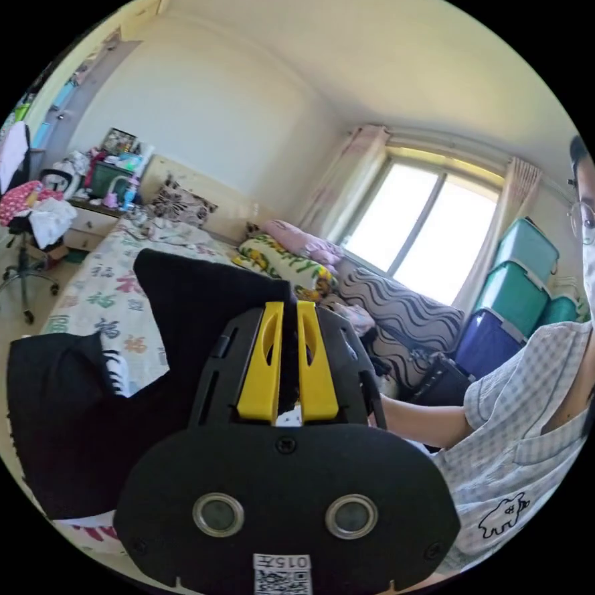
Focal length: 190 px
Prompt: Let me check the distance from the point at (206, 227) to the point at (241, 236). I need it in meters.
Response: 0.40 metres

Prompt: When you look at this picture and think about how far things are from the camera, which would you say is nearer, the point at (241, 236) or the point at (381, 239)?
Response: the point at (381, 239)

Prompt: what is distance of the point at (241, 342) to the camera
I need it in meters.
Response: 0.09 metres

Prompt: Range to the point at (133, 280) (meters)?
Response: 0.62 metres

